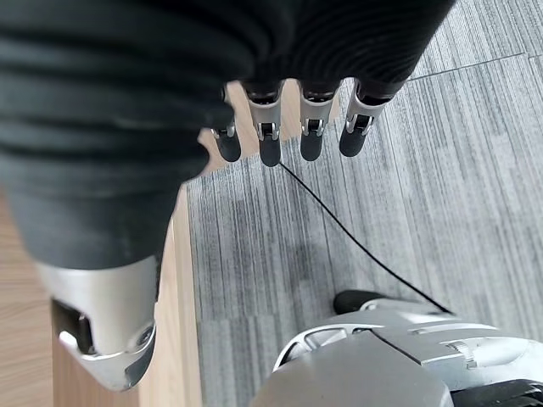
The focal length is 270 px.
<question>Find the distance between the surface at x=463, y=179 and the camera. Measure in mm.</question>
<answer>561 mm.</answer>
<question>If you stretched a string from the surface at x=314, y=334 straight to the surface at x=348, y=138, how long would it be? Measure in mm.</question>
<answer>130 mm.</answer>
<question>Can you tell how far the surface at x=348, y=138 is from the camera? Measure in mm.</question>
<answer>166 mm.</answer>
